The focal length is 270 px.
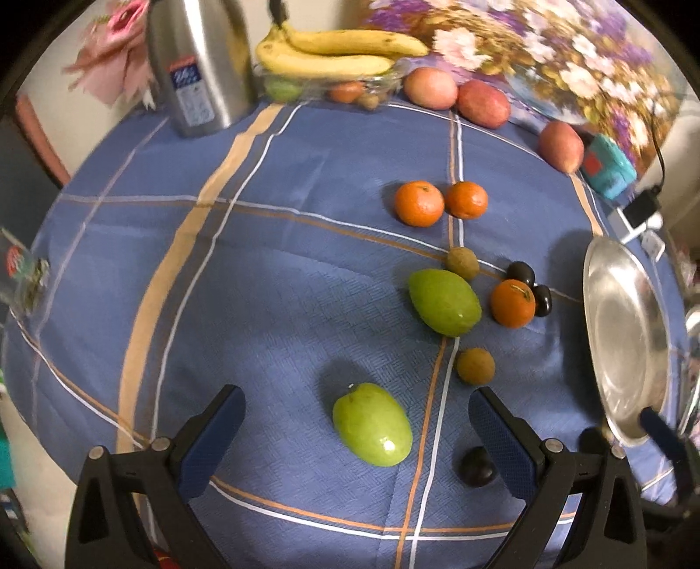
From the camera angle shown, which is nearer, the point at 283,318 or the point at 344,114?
the point at 283,318

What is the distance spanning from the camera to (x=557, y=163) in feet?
0.838

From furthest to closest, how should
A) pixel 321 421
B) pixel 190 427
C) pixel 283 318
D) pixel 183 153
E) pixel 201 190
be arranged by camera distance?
pixel 183 153 > pixel 201 190 > pixel 283 318 > pixel 321 421 > pixel 190 427

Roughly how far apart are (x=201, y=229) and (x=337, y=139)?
0.163 meters

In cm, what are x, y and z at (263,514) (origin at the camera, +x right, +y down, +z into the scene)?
(-6.0, 13.7, 13.0)

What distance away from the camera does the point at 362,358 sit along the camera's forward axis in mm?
173

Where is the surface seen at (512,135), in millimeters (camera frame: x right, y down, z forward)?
(236, -257, 286)

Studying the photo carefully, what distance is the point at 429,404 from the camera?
0.165m

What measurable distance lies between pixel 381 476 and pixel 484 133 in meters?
0.395

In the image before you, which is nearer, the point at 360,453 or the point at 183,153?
the point at 360,453

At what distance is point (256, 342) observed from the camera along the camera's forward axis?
0.563ft

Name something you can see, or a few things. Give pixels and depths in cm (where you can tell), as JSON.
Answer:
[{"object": "dark plum", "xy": [478, 466], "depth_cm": 13.9}, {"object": "steel kettle", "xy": [197, 66]}, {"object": "green mango", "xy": [372, 423], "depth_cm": 13.0}, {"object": "orange", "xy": [512, 303], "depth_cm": 16.6}, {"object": "table", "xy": [263, 285], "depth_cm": 18.5}]

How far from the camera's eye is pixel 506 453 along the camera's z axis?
70mm

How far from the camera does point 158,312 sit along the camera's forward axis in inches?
6.78

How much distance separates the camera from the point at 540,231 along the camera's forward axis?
22.1 cm

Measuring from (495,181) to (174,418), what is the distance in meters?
0.365

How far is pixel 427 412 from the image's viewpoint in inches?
6.43

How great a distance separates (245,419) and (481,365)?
0.513ft
